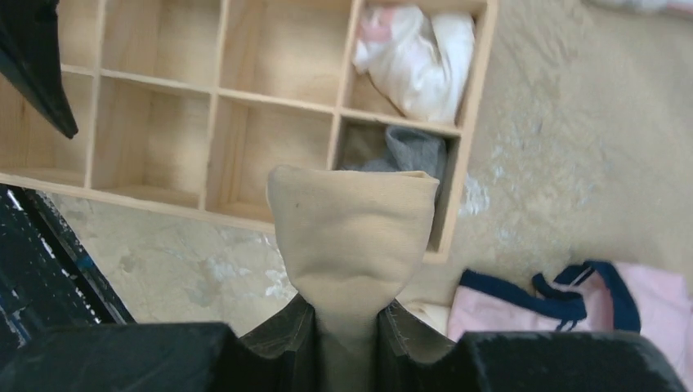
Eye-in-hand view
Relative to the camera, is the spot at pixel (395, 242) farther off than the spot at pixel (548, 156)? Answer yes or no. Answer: No.
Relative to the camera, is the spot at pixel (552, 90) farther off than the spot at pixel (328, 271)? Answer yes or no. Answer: Yes.
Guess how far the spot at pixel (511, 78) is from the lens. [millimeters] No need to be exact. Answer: 250
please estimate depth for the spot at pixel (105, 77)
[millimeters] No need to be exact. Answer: 219
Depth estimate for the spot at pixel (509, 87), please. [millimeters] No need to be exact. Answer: 251
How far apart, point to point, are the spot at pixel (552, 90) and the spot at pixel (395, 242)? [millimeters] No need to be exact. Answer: 211
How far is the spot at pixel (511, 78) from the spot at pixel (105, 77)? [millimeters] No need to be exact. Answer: 269
